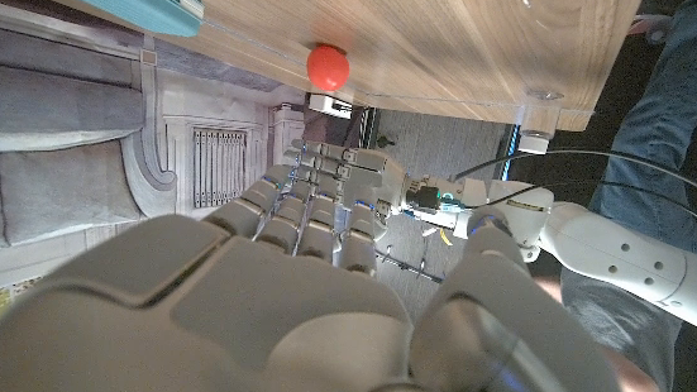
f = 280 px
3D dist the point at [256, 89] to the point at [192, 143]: 20.4 cm
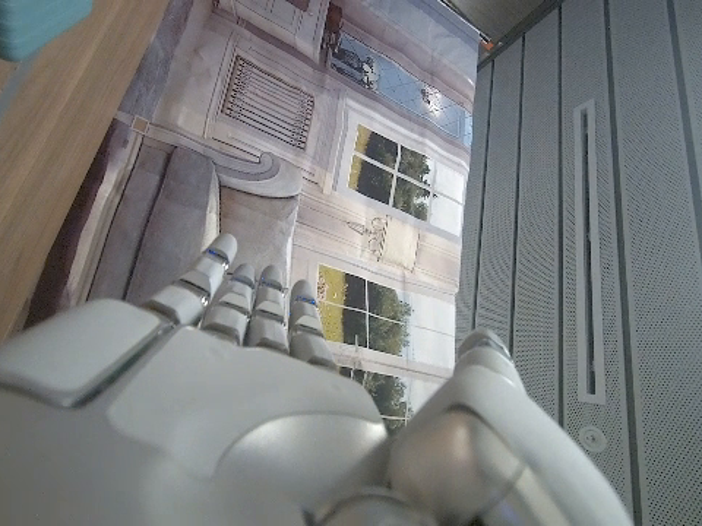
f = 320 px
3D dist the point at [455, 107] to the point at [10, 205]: 92.7 cm
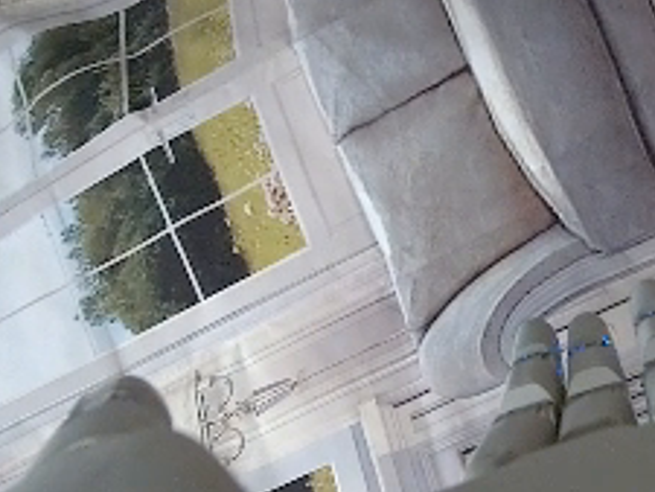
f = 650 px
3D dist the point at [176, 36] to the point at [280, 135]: 16.7 cm
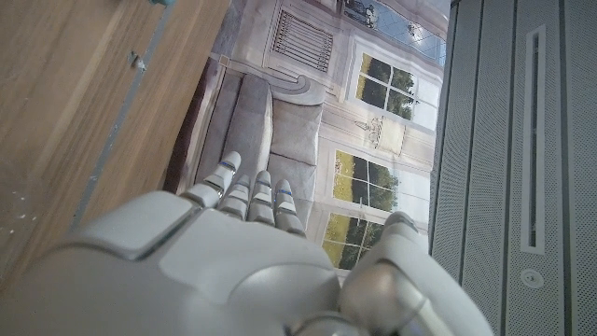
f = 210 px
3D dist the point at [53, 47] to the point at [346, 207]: 57.5 cm
